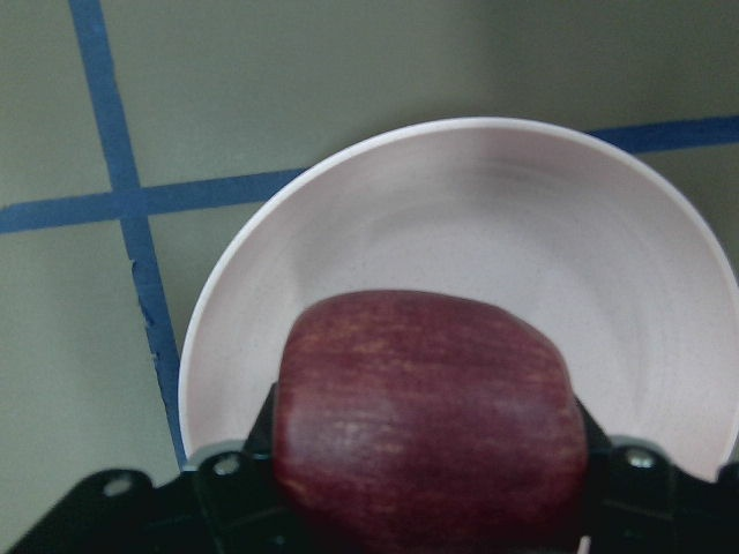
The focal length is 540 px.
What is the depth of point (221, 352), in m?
0.190
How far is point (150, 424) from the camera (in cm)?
21.6
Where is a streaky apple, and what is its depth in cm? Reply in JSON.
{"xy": [427, 416], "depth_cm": 10.8}
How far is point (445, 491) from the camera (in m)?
0.104
